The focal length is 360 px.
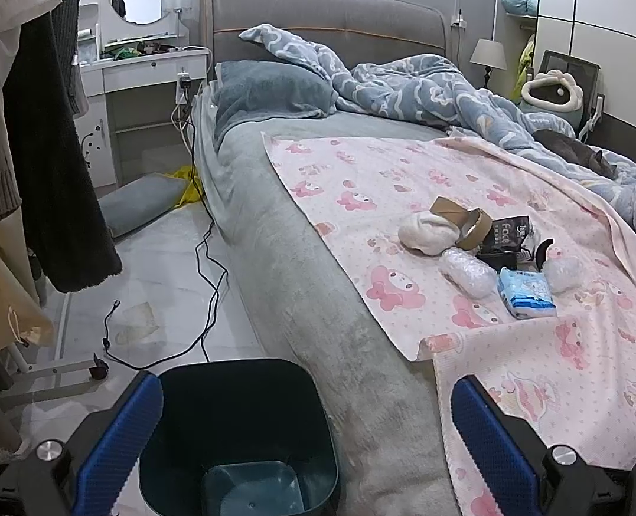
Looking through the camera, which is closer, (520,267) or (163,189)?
(520,267)

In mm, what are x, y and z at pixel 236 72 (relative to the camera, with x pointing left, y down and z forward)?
(298, -702, 1214)

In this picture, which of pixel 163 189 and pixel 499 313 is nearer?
pixel 499 313

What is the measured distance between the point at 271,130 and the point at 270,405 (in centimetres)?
68.3

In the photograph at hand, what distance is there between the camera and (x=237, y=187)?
0.820 m

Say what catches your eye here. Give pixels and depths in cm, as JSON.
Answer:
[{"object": "floor cushion", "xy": [136, 202], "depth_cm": 131.9}, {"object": "empty dark teal bin", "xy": [240, 450], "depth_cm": 56.1}, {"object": "dressing table", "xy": [148, 78], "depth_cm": 133.8}, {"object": "tissue pack", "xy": [526, 293], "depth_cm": 31.9}]

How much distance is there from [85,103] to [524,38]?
122.54 inches

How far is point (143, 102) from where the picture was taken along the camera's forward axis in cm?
153.5

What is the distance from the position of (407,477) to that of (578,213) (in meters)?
0.500

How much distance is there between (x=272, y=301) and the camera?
1.864 ft

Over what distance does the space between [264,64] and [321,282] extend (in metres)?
1.095

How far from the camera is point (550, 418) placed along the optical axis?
0.706ft

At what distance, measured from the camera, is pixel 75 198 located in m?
0.501

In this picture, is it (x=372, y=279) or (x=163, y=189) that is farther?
(x=163, y=189)

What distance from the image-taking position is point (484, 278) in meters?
0.335

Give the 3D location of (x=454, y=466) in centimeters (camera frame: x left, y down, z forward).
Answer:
(-10.0, 14.8, 21.6)

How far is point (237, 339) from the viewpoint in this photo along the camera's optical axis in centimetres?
86.9

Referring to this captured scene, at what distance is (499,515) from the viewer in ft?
0.578
